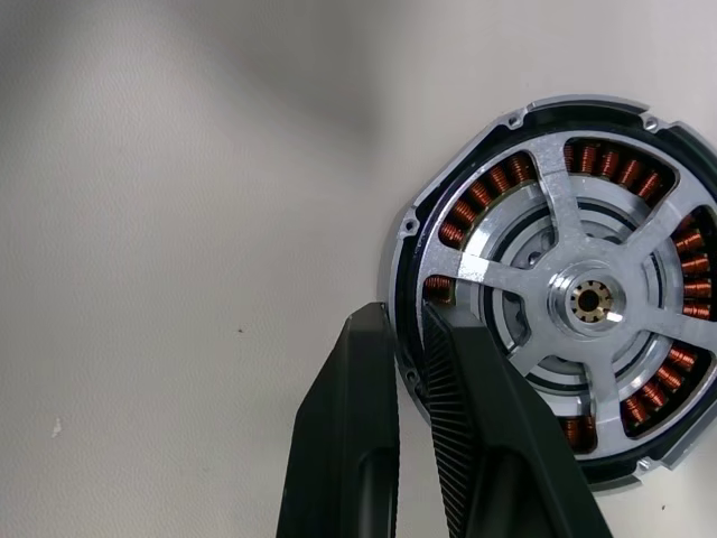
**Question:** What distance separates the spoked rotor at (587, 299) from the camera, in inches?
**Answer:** 4.5 in

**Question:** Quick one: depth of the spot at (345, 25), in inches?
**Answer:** 5.1 in

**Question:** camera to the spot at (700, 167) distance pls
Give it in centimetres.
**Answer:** 11.6 cm

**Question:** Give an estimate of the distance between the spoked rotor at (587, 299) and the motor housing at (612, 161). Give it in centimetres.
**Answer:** 3.7 cm

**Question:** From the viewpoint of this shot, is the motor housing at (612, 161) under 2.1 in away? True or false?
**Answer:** false

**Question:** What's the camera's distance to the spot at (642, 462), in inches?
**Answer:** 4.6 in

